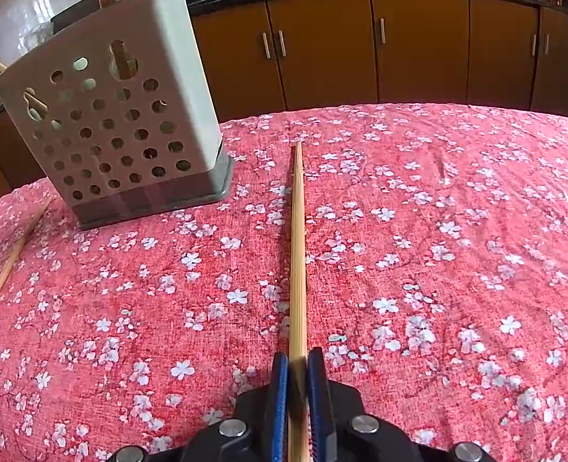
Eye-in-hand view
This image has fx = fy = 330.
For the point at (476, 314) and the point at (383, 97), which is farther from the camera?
point at (383, 97)
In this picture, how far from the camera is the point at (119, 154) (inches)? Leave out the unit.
7.4
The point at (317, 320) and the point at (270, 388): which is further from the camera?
point at (317, 320)
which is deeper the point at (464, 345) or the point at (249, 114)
point at (249, 114)
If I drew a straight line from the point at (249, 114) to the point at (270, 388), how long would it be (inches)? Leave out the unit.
51.5
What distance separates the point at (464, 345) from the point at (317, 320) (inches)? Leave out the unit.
2.5
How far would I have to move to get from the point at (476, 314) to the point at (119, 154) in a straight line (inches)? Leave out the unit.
8.4
